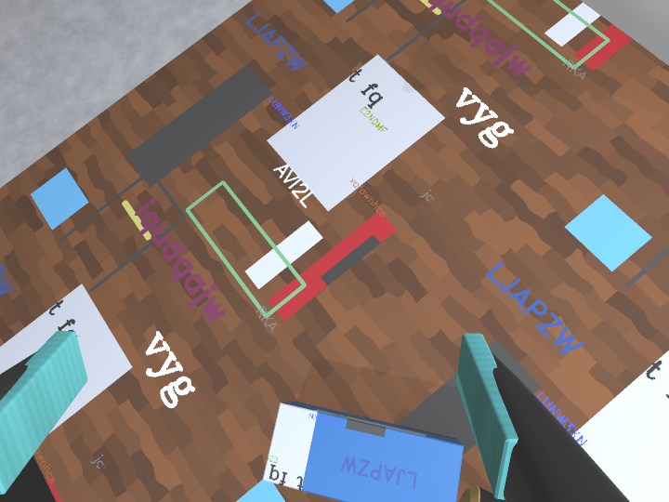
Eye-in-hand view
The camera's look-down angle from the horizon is 72°.
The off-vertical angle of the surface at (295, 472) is 90°.
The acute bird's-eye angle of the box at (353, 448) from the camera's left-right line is 12°.
